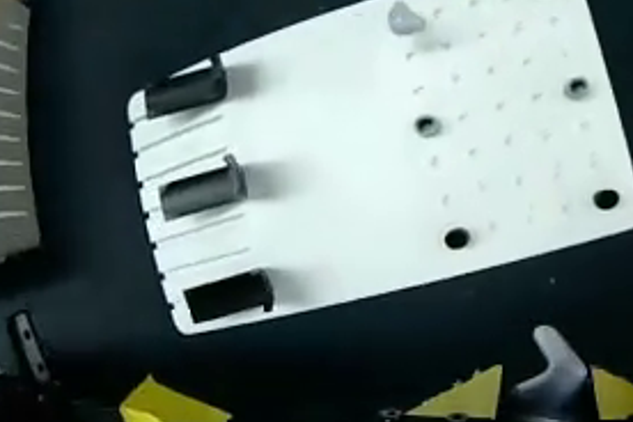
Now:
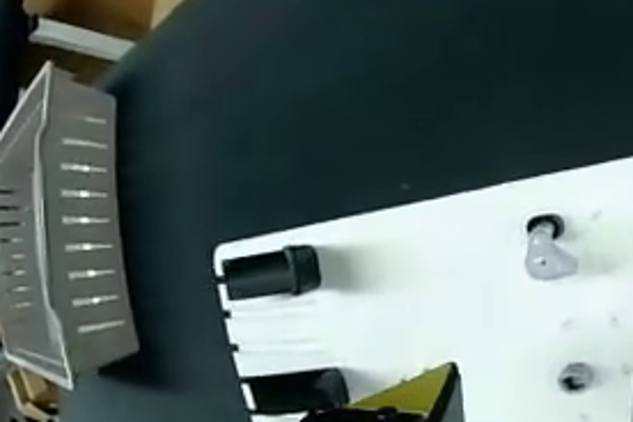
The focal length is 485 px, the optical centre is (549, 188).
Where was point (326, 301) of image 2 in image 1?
[230, 110]
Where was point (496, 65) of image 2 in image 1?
out of view
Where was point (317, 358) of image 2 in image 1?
[218, 165]
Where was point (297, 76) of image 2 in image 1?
out of view
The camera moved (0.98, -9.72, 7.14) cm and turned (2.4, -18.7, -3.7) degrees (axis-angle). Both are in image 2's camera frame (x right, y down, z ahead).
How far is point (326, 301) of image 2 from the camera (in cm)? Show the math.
Same point in image 1: (230, 110)
Lens distortion: too large to triangulate
Depth by eye ≈ 21.0 cm
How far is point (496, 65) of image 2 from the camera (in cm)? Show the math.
Same point in image 1: out of view, so can't triangulate
Depth by eye ≈ 20.1 cm
